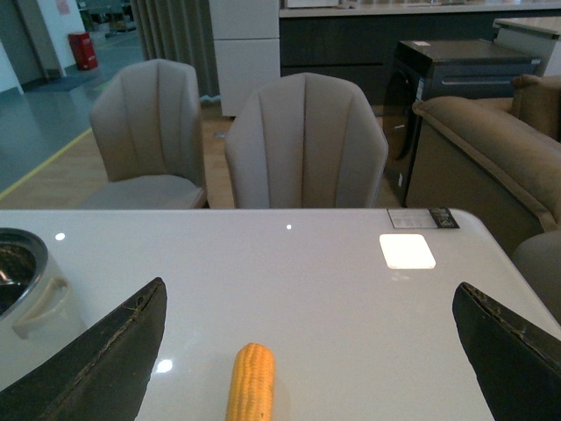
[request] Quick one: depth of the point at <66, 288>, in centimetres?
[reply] 40.9 cm
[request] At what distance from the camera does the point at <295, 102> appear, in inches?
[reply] 40.7 in
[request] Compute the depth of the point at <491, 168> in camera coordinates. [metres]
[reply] 1.122 m
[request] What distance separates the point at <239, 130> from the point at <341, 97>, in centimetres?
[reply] 31.3 cm
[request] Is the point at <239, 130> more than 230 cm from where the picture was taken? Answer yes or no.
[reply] No
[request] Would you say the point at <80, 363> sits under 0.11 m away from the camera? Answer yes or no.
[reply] Yes
